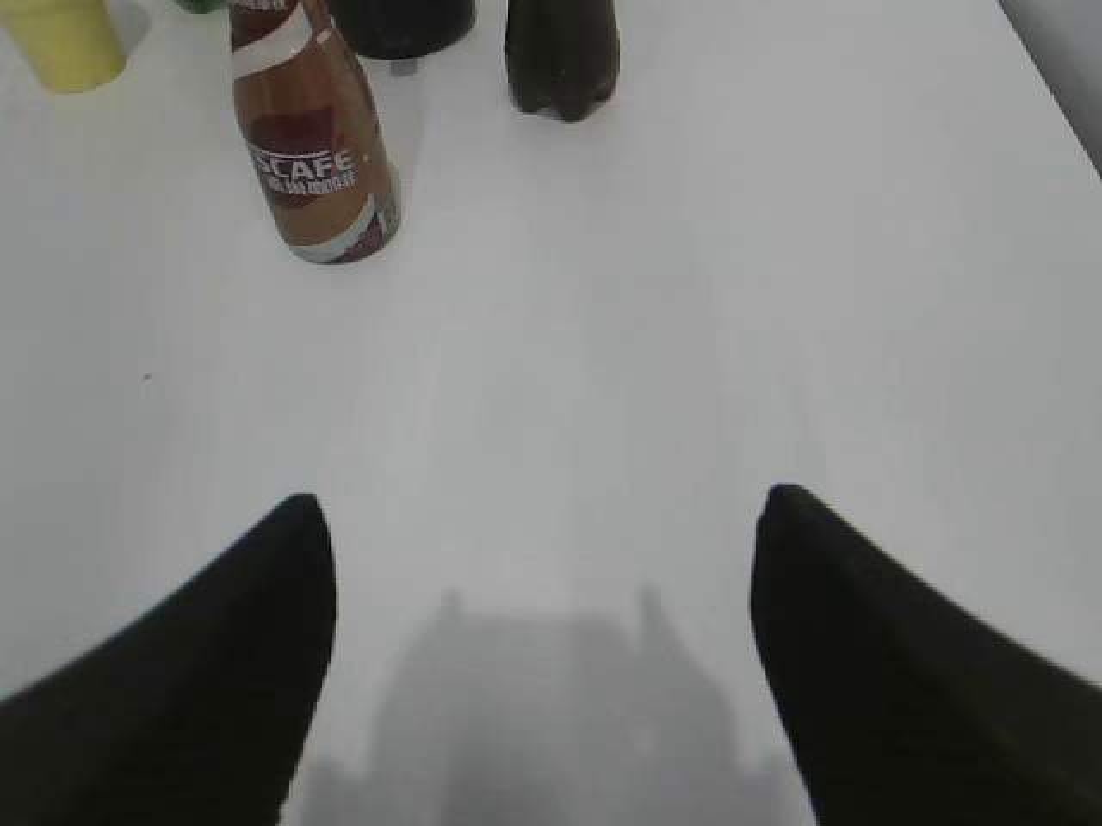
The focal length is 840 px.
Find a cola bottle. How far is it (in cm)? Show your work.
Pixel: (560, 42)
Edge pixels: (507, 61), (619, 61)
Span in the image = 619 - 507 = 112 px
Real span ≈ 5.3 cm
Depth = focal length * real span / span in the image = 840 * 5.3 / 112 = 39.8 cm
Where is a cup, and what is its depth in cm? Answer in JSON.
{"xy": [66, 38], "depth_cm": 43.2}
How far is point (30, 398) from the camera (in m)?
0.329
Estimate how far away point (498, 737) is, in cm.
24.6
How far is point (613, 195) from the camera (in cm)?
38.4
